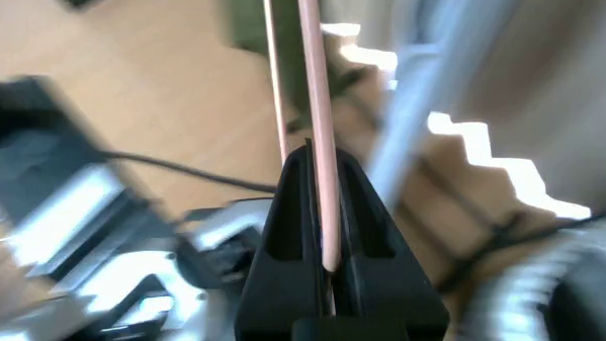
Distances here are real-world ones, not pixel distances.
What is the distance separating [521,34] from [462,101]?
0.332 meters

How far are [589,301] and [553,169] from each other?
0.373m

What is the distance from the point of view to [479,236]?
104.2cm

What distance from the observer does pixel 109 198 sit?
1.304 feet

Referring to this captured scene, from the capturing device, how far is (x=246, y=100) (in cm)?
132.6

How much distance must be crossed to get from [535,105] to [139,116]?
54.57 inches

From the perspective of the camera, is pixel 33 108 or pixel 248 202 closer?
pixel 33 108

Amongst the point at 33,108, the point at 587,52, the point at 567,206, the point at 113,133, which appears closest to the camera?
the point at 33,108

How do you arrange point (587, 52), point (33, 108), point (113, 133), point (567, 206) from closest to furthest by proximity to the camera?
1. point (33, 108)
2. point (587, 52)
3. point (567, 206)
4. point (113, 133)

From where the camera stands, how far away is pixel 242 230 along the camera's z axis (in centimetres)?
85.7

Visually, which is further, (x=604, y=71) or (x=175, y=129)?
(x=175, y=129)

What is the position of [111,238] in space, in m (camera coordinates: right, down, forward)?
(-0.228, 0.081, 0.389)

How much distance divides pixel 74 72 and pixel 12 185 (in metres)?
1.337

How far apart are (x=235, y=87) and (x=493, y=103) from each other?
3.042ft

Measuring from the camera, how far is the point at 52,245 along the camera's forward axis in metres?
0.383

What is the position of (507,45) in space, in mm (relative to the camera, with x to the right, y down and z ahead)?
(501, -308, 821)

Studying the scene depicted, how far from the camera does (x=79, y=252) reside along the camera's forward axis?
0.381m

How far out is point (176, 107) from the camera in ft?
4.447

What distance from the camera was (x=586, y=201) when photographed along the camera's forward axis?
3.181ft

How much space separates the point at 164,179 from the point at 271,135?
44.3 cm

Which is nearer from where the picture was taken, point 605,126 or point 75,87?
point 605,126

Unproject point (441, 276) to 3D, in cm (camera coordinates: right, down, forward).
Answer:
(42.1, 32.3, 101.8)

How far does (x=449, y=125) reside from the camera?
1153 mm
